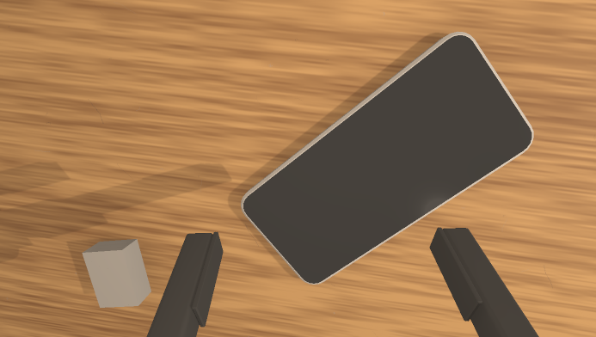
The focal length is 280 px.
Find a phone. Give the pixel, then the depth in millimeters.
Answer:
(390, 160), 159 millimeters

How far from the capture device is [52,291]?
0.698 feet

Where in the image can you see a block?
(117, 272)

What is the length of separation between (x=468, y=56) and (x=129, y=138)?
200 millimetres

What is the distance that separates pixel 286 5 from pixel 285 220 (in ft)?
0.401

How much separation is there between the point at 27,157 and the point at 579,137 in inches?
13.27

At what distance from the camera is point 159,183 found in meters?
0.184

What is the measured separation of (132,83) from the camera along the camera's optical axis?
0.559 ft

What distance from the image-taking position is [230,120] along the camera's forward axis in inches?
6.71

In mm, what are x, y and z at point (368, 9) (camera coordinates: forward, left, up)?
(150, -37, 85)

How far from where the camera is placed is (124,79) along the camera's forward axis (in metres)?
0.170

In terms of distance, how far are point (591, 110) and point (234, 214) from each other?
0.697ft

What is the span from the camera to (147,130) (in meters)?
0.176

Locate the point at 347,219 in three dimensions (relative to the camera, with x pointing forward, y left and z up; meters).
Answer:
(0.170, -0.030, -0.031)

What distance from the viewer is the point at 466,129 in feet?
0.498

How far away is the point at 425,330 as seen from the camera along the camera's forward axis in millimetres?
193
